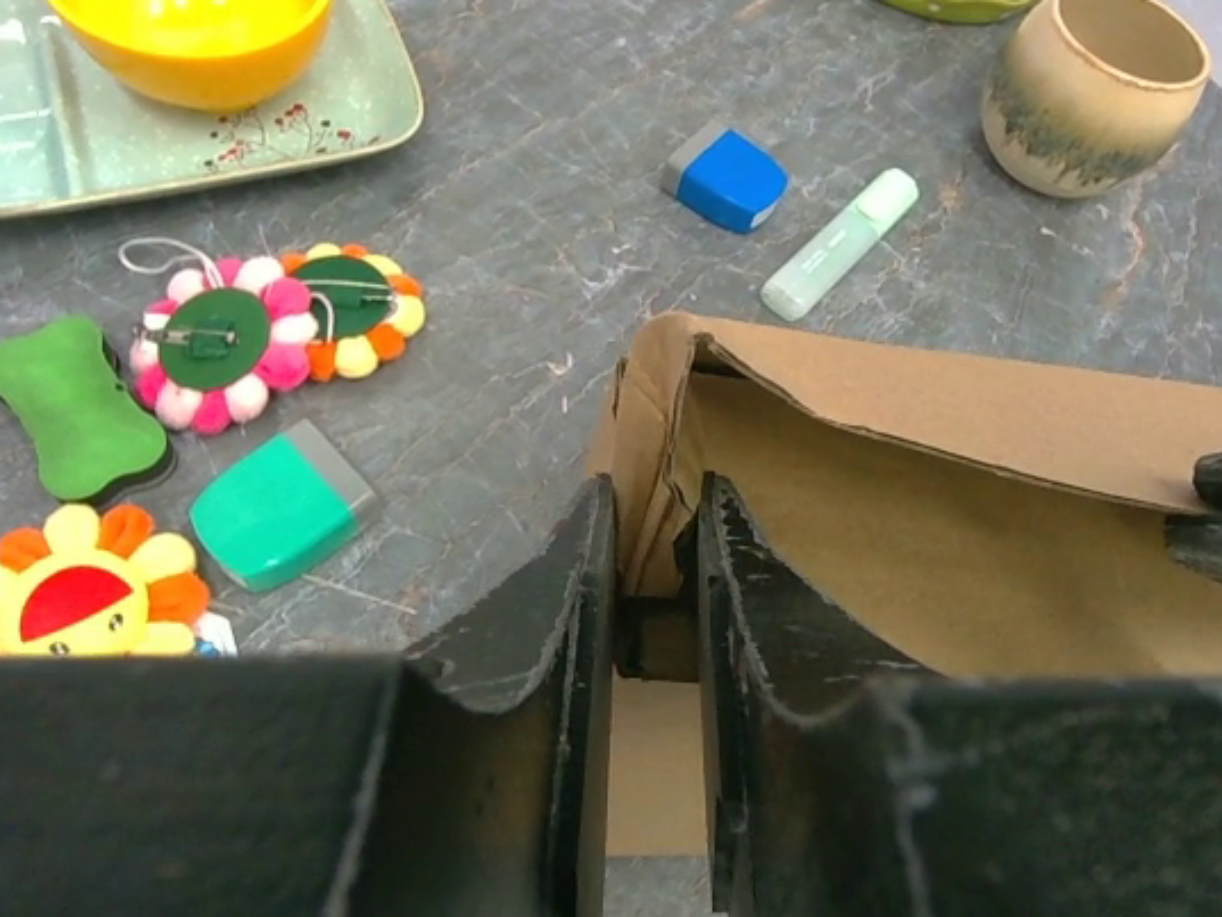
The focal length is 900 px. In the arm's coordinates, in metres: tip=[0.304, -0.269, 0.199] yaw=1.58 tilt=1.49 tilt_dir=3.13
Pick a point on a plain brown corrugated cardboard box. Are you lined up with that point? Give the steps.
Plain brown corrugated cardboard box: at (979, 501)
Where the gripper would land, going straight down: (661, 500)
Offset right in the image ≈ 0.064 m
Offset up in the image ≈ 0.010 m
Image right, in the arm's axes = (cos(yaw), sin(yaw)) = (cos(1.58), sin(1.58)) = (-0.009, 1.000)
Image up, in the arm's axes = (-sin(yaw), cos(yaw)) = (-1.000, -0.009)
Move = offset right · image right + offset up · image up = 0.064 · (-0.009, 1.000) + 0.010 · (-1.000, -0.009) = (-0.011, 0.064) m
Goal = tip + move = (0.304, -0.269) + (-0.011, 0.064) = (0.293, -0.205) m
Distance to move = √((-0.011)² + 0.064²) = 0.065 m
Lined up (within 0.02 m)? 0.065 ≥ 0.02, so no
